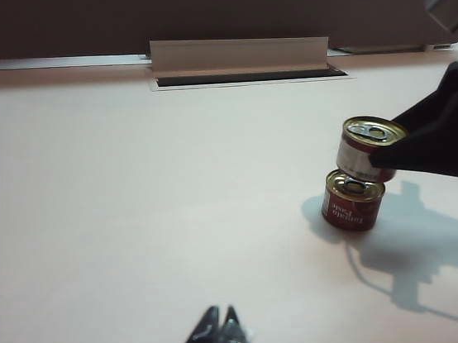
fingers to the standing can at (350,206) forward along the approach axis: 0.212 m
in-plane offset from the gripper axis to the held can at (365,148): 0.095 m to the right / 0.053 m down
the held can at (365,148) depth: 0.306 m
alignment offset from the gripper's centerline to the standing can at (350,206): 0.089 m to the right / 0.110 m down
